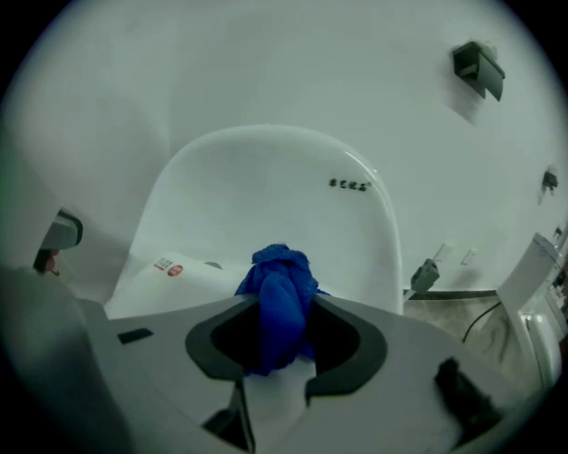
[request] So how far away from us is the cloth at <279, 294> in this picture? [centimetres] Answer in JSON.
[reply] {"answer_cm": 8.4}
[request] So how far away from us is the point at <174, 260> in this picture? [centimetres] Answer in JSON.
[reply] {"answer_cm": 16.2}
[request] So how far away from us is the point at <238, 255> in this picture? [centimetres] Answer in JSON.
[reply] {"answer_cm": 18.5}
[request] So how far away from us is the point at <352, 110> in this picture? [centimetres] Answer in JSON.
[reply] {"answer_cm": 28.1}
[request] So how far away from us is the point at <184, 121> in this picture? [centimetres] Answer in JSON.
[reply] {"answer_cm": 34.5}
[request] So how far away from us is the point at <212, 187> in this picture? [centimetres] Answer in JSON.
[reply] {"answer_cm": 17.5}
